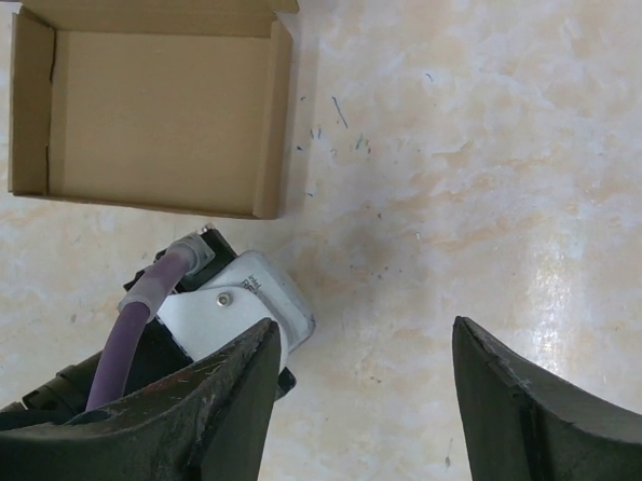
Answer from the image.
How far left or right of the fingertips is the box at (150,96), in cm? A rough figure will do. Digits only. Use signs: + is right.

-17

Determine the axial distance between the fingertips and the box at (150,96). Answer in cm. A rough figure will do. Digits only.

24

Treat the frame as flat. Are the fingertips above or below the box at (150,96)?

below

